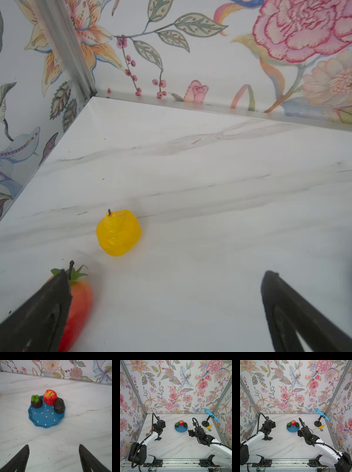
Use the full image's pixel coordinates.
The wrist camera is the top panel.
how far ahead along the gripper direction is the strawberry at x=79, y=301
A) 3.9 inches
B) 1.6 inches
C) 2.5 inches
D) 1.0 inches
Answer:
C
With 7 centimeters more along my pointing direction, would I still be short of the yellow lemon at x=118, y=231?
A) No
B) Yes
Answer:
B
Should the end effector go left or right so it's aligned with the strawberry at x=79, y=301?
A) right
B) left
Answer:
B
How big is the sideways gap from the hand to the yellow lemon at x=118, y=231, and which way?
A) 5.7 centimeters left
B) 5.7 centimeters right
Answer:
A
